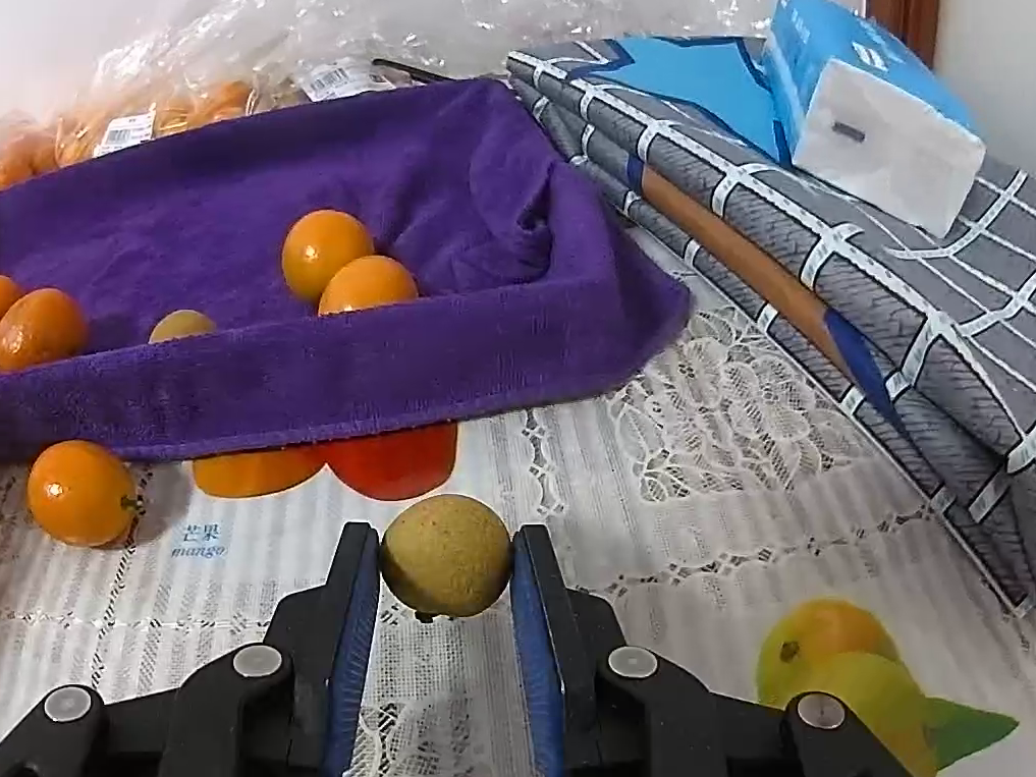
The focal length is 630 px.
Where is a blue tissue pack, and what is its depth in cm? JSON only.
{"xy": [872, 107], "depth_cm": 19.3}
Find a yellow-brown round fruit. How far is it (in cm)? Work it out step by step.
Position in the image: (446, 555)
Edges: (441, 495), (450, 617)
Apparent size = sqrt((450 - 441)^2 + (617 - 495)^2) = 122 px
Physical size: about 2.3 cm
Depth = focal length * physical size / apparent size = 630 * 2.3 / 122 = 11.9 cm
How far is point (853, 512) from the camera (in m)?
0.144
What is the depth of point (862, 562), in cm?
13.2
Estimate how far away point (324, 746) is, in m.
0.067
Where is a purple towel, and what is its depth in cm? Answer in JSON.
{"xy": [230, 199], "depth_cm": 31.3}
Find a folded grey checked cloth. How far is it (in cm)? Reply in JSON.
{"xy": [943, 321], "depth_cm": 12.8}
